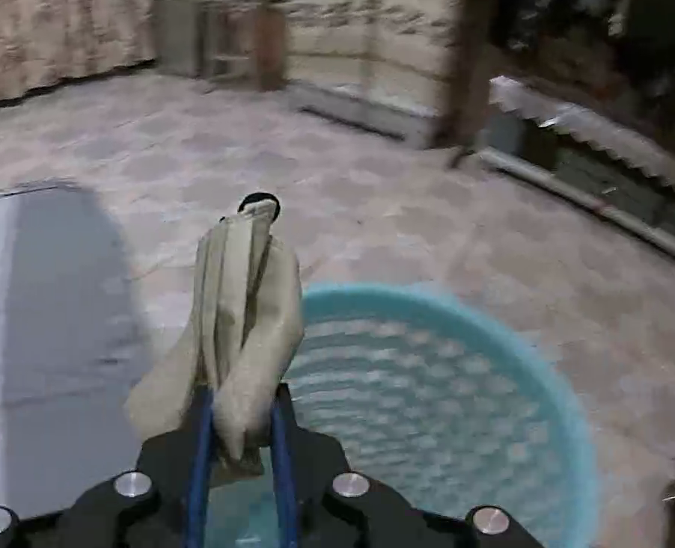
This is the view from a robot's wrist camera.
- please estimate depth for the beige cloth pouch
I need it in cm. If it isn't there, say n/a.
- 12.0 cm
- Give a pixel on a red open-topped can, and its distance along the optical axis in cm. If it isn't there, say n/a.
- n/a
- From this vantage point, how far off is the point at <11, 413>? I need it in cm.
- 21.1 cm
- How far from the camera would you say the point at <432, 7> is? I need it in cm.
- 159.1 cm
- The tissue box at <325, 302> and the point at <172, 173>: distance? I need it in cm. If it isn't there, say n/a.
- n/a
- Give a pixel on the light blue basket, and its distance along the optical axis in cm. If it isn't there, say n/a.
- <431, 384>, 33.8 cm
